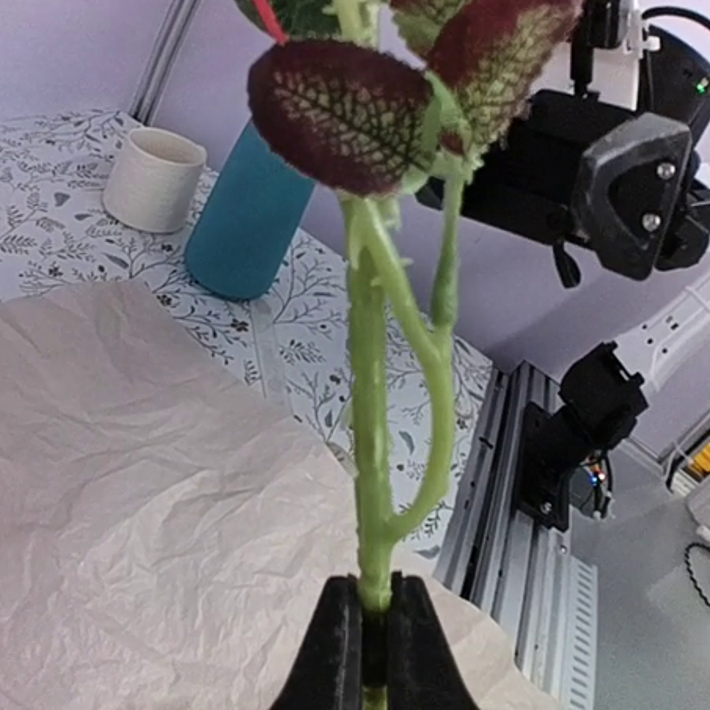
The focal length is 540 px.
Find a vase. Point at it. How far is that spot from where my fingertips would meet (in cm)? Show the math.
Where the fingertips would meet: at (374, 596), depth ≈ 9.4 cm
Vase: at (245, 226), depth ≈ 47.3 cm
Ahead = object depth − fingertip depth = 47.3 − 9.4 = 37.9 cm
Right of the fingertips ≈ -11.6 cm
Down from the fingertips ≈ -14.2 cm
Distance = √(ahead² + right² + down²) = √(37.9² + (-11.6)² + (-14.2)²) = 42.1 cm
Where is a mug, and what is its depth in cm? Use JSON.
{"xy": [151, 184], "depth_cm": 49.9}
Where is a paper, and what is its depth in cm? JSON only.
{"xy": [96, 501], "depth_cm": 27.8}
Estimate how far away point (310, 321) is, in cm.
56.5
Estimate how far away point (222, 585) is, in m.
0.277
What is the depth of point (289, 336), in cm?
52.5
